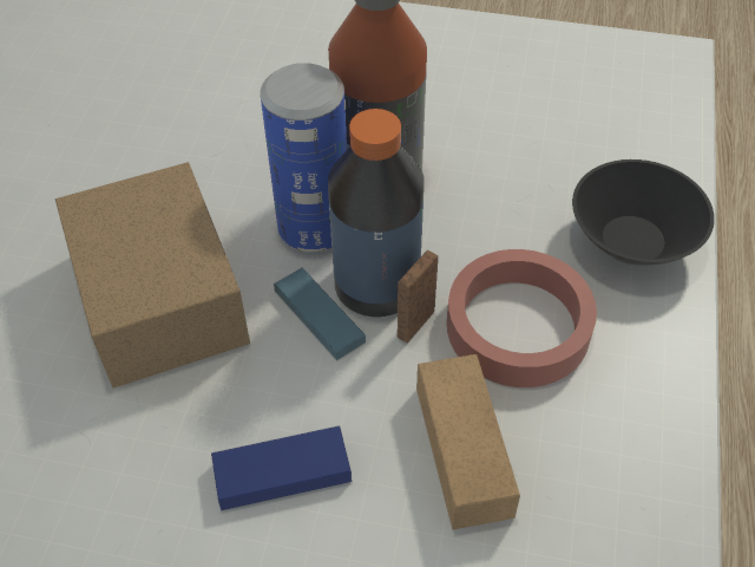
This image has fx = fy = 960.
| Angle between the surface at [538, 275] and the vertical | 0° |
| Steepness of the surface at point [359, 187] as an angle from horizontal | 60° |
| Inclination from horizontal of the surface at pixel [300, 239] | 90° |
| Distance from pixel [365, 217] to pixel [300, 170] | 7.0 cm |
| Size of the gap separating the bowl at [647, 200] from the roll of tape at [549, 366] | 2.3 cm |
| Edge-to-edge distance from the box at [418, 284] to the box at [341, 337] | 2.1 cm |
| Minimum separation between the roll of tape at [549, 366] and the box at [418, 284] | 0.9 cm |
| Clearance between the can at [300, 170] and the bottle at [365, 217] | 1.2 cm |
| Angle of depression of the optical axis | 52° |
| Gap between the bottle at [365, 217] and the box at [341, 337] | 0.7 cm |
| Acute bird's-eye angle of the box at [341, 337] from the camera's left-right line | 52° |
